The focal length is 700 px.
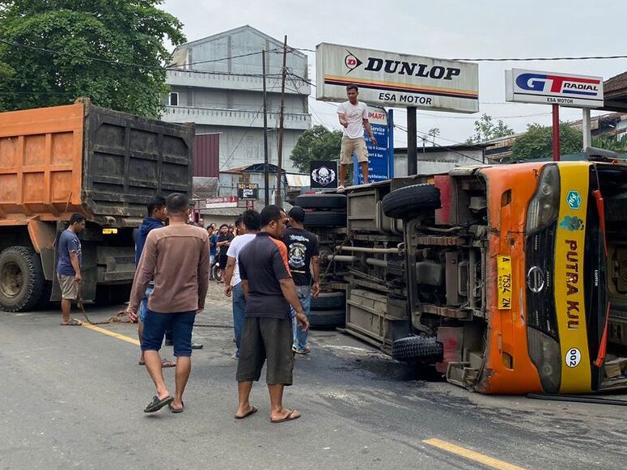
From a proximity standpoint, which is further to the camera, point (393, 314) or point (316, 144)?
point (316, 144)

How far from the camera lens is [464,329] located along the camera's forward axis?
6.09 metres

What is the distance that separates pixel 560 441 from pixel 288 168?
181 ft

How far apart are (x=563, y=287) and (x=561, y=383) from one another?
31.1 inches

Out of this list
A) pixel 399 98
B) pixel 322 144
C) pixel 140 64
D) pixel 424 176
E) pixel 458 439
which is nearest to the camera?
pixel 458 439

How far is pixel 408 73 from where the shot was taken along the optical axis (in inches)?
650

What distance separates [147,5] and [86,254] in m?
21.2

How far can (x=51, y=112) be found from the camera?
35.0ft

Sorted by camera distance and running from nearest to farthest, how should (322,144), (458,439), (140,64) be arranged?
(458,439) → (140,64) → (322,144)

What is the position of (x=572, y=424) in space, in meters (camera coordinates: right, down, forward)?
(1.86, 1.36, 4.97)

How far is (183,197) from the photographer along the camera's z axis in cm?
530

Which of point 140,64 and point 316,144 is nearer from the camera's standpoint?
point 140,64

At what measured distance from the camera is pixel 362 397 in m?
5.86

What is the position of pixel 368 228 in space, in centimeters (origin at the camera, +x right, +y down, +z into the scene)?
(64, -8, 803)

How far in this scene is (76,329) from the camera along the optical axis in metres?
9.53

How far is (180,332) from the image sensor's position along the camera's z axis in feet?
17.9

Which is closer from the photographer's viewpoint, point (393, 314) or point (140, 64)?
point (393, 314)

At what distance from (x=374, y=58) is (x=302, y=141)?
34516 millimetres

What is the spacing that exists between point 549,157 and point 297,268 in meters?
29.7

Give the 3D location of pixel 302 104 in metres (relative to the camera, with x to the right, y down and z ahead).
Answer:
(-1.04, -12.19, 65.16)

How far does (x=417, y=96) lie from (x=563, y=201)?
459 inches

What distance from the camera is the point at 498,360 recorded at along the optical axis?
5.55 meters

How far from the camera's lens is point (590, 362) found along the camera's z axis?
5.62 meters
